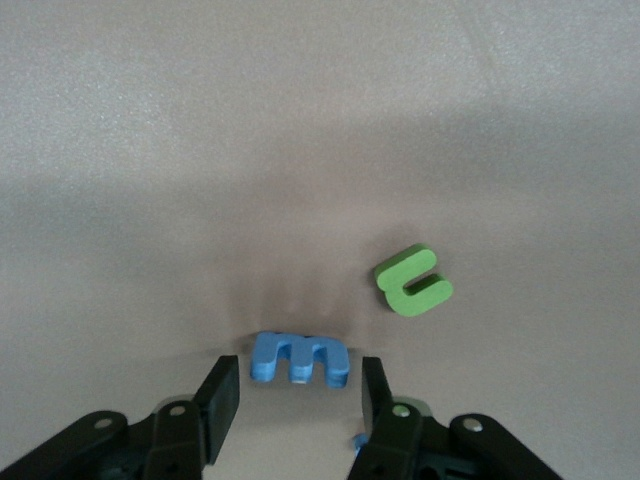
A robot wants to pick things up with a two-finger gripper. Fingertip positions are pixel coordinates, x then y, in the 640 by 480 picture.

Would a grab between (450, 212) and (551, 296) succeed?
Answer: No

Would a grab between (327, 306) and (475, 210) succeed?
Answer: Yes

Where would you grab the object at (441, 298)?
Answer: [[357, 306], [464, 251]]

